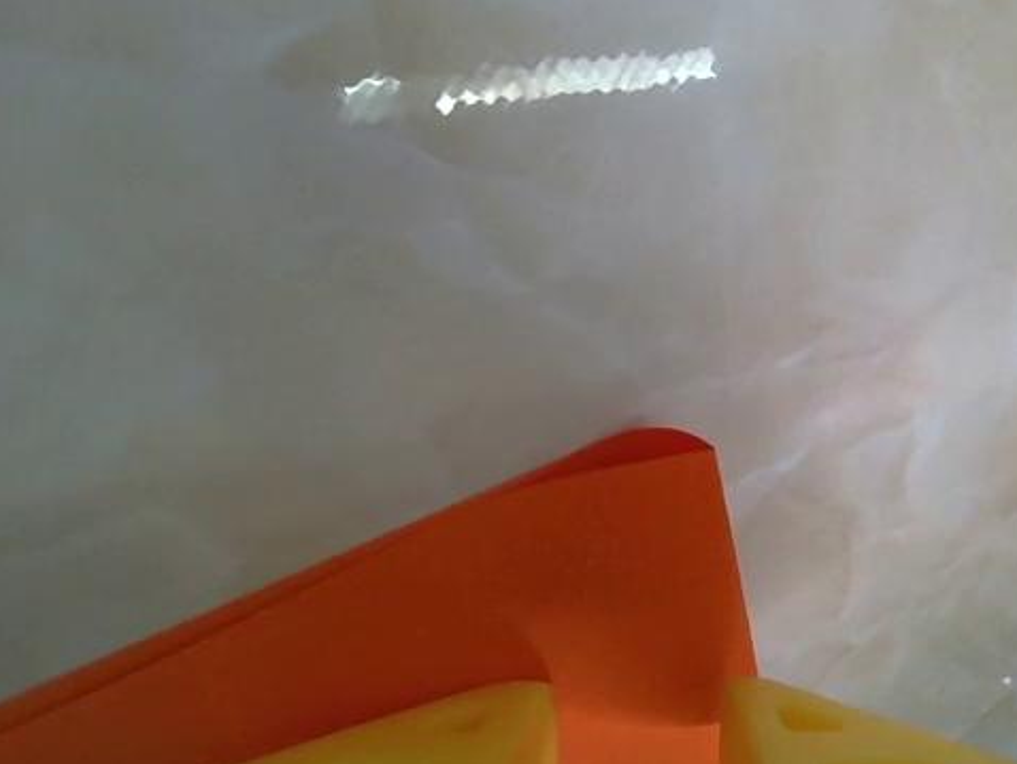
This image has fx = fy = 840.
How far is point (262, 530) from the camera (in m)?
0.068
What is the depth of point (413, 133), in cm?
6.2
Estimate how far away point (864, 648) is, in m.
0.117
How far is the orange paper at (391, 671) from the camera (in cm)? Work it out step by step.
Physical size ≈ 7.2 cm
Opposite edges: (75, 671), (754, 671)
Size in the image = 754 - 75 = 679 px
Depth = focal length * physical size / size in the image = 840 * 7.2 / 679 = 8.9 cm
